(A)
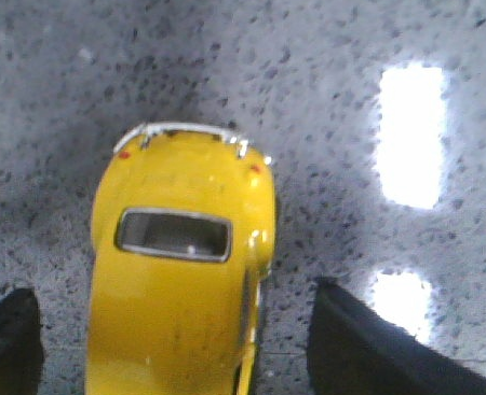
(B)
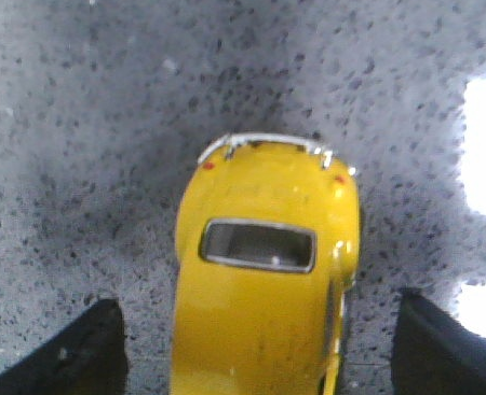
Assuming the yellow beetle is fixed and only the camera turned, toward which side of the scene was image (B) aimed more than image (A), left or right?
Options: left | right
left

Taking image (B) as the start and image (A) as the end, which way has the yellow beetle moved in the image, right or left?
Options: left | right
left

